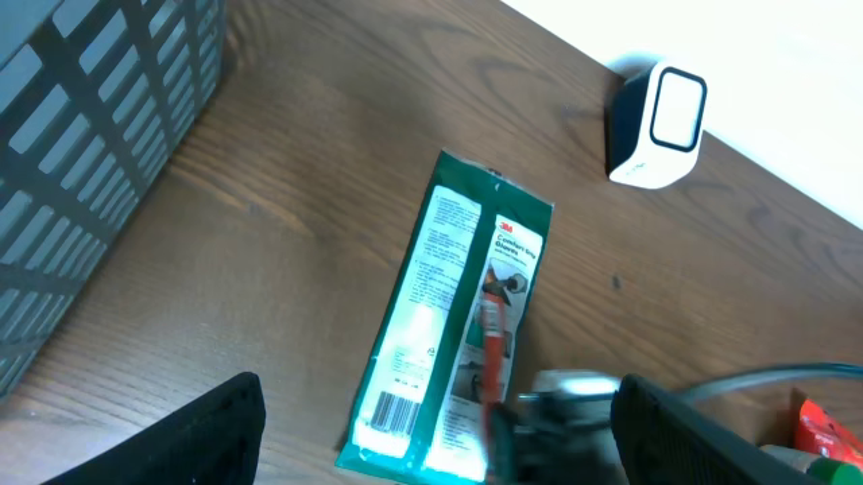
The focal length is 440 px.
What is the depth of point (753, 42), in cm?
47.2
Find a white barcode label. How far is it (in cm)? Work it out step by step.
Pixel: (397, 410)
Opposite edges: (375, 408), (414, 422)
Apparent size = sqrt((414 - 375)^2 + (422 - 408)^2) = 41 px
Physical size ≈ 3.6 cm
Depth = focal length * physical size / apparent size = 440 * 3.6 / 41 = 38.6 cm
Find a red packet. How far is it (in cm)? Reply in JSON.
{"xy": [825, 438], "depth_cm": 53.4}
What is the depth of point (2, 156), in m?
0.159
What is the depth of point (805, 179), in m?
0.644
